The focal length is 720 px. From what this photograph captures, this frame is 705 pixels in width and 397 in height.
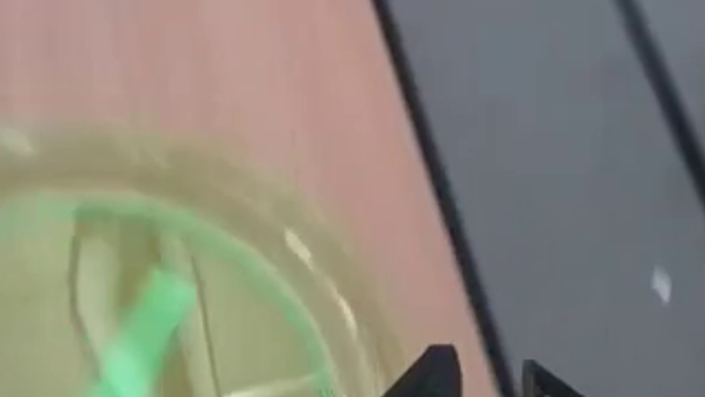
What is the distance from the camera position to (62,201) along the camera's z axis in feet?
0.617

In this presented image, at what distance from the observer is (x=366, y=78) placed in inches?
9.12

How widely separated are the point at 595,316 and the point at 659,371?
16.3 cm

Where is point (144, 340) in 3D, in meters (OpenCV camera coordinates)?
(-0.051, 0.035, 0.179)

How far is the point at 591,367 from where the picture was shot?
48.80 inches

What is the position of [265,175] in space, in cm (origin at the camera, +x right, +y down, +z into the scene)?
(-2.4, -0.6, 20.7)

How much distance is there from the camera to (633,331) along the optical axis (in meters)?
1.296

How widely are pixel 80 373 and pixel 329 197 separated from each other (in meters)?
0.081

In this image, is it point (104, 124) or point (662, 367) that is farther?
point (662, 367)

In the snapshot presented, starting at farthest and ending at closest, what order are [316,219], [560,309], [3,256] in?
[560,309], [316,219], [3,256]

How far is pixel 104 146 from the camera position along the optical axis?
19.7 cm

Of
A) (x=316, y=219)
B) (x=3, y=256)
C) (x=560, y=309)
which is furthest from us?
(x=560, y=309)

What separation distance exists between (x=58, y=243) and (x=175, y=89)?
5.5 cm

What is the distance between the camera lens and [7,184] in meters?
0.186

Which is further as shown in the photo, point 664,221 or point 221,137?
point 664,221

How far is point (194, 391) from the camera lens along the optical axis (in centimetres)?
17.7

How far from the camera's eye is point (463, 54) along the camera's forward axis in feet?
4.739

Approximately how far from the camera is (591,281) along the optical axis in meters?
1.314

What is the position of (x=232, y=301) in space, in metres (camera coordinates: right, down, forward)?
(-0.031, 0.027, 0.189)

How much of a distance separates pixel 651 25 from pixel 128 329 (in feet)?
5.645

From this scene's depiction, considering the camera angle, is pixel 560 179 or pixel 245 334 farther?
pixel 560 179

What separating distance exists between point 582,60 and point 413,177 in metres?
1.435
